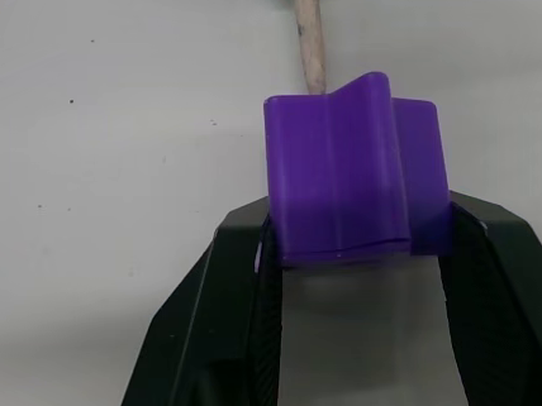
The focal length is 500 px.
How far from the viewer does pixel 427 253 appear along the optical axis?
80mm

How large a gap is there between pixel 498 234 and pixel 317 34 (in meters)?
0.056

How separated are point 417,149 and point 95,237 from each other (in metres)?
0.066

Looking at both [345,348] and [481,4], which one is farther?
[481,4]

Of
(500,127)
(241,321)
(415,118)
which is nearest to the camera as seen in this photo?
(241,321)

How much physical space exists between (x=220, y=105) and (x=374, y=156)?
46 mm

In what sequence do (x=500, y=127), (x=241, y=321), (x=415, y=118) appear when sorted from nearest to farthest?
(x=241, y=321), (x=415, y=118), (x=500, y=127)

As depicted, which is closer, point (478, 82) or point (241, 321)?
point (241, 321)

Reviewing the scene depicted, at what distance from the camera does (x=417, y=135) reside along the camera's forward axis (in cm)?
8.5

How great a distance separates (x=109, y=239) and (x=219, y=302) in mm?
46

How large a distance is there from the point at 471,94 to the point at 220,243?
0.071 m

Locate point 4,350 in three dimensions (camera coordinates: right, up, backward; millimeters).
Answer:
(-50, -28, -99)

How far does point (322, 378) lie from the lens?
9.5 cm

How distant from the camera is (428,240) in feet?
0.263

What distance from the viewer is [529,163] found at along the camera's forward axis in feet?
0.348

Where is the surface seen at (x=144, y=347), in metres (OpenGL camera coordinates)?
(-0.016, -0.018, -0.064)

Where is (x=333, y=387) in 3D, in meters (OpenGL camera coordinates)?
(0.012, -0.035, -0.095)

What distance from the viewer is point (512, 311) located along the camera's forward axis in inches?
2.45

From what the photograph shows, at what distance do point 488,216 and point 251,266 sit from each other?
3.8 cm

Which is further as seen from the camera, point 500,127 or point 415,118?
point 500,127

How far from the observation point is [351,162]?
0.079 metres

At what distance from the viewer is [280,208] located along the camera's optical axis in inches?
3.20

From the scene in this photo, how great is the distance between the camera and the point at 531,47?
0.114 m
